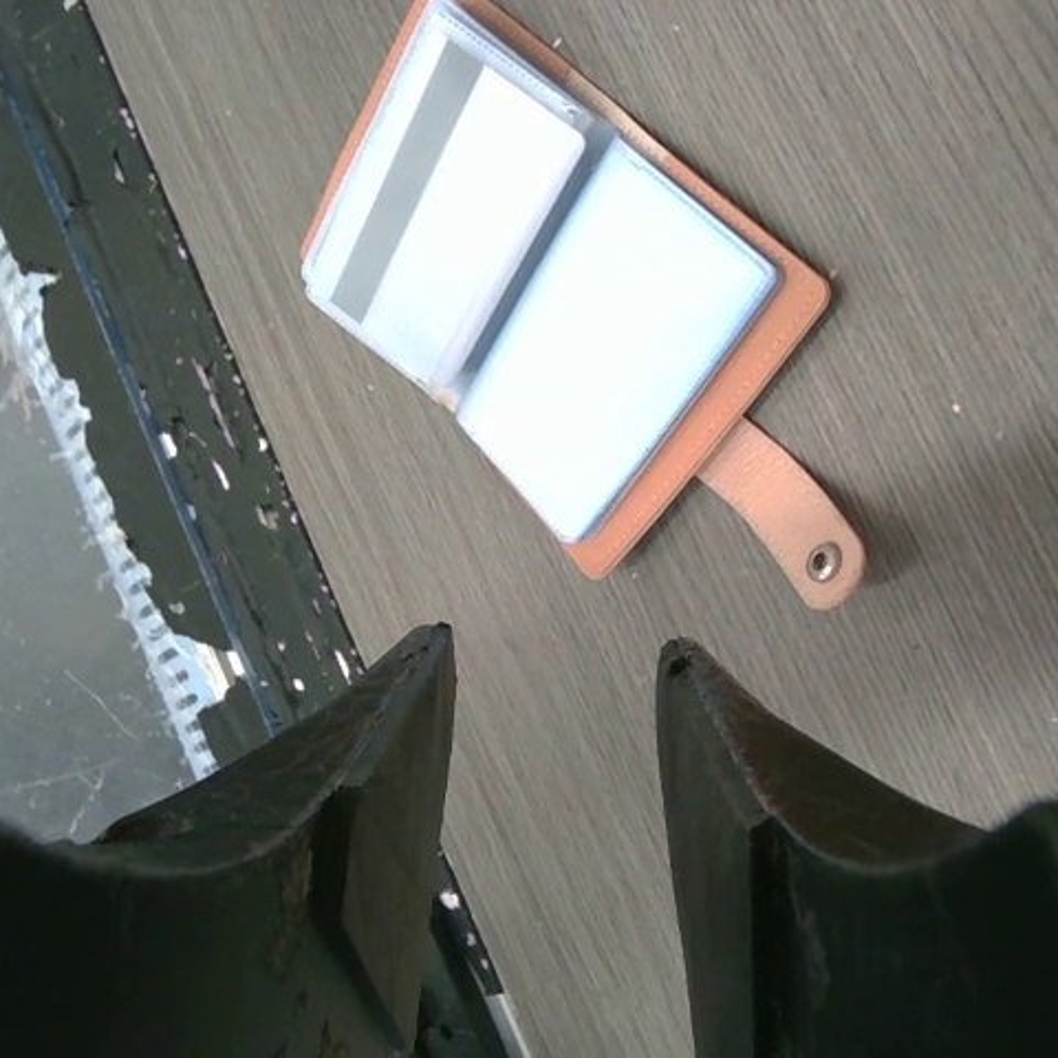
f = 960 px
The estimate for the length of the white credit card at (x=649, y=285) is ninety-five millimetres.
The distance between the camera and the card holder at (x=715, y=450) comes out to two hundred fifty-eight millimetres.
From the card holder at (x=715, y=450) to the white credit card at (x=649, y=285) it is forty-seven millimetres.
